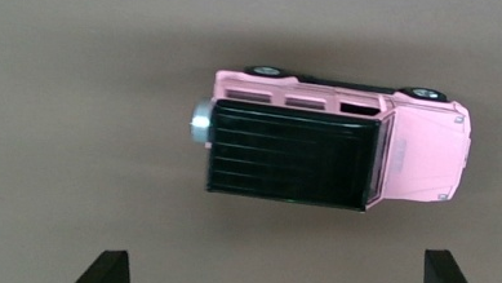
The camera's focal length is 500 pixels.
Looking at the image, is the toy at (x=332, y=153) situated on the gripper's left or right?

Pretty sure it's right.

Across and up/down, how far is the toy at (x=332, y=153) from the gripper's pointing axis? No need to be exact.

Shift 0.02 m to the right and 0.02 m up.

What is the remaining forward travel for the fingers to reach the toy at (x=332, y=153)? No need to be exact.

Estimated 0.05 m.

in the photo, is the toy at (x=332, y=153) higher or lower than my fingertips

The toy at (x=332, y=153) is higher in the photo.

